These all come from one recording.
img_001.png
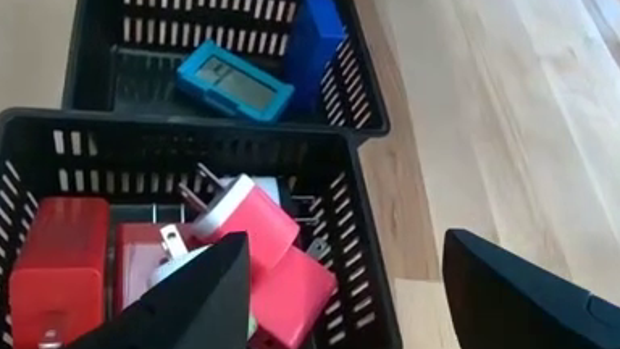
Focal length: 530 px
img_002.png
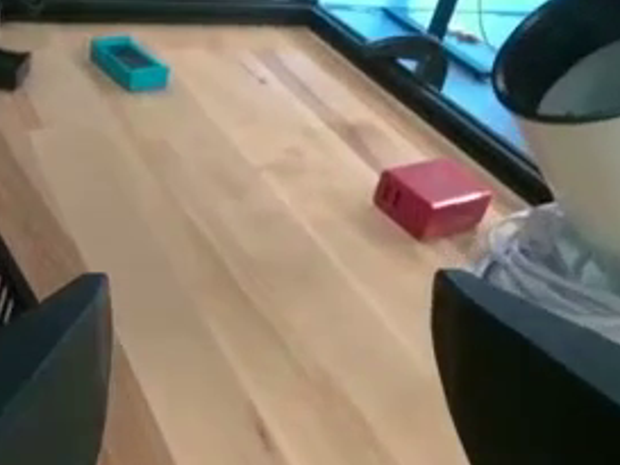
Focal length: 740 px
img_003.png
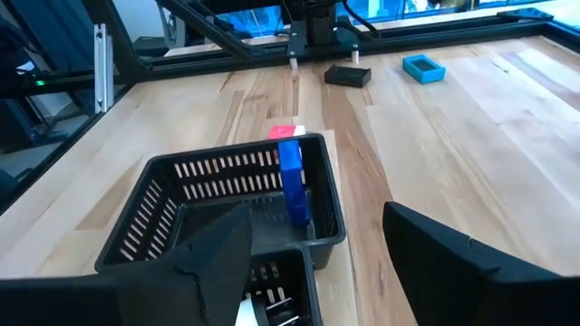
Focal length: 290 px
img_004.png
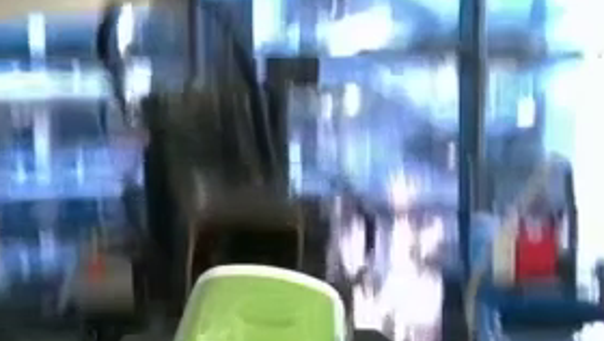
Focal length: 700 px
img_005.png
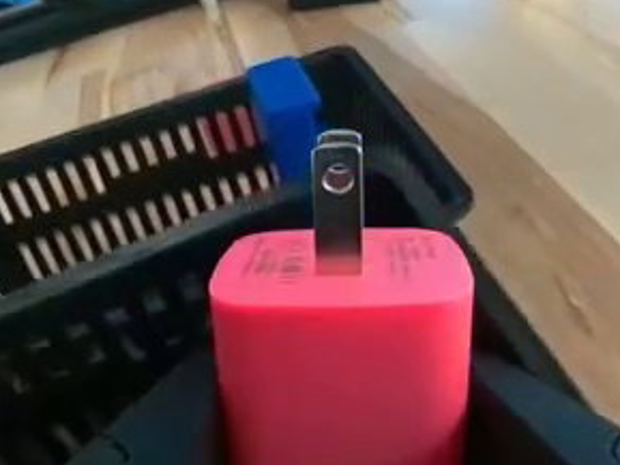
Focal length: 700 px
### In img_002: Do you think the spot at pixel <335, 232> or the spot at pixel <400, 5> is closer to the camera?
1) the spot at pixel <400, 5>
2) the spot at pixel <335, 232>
2) the spot at pixel <335, 232>

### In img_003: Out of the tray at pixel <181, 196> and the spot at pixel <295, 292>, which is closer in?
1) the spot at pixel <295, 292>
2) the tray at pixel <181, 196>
1) the spot at pixel <295, 292>

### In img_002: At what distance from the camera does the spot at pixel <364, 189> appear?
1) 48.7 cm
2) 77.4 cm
1) 48.7 cm

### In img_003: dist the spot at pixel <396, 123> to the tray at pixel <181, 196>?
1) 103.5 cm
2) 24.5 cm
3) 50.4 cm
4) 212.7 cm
2) 24.5 cm

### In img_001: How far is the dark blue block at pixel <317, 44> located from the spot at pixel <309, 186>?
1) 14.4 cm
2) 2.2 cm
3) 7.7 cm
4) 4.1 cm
3) 7.7 cm

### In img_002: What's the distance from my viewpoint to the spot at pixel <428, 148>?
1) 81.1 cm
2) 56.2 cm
2) 56.2 cm

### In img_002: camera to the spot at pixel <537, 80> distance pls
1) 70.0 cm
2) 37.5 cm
2) 37.5 cm

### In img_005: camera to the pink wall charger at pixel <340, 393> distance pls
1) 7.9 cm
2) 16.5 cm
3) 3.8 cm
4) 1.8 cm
1) 7.9 cm

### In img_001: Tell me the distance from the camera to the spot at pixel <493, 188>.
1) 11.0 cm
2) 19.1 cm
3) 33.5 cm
3) 33.5 cm

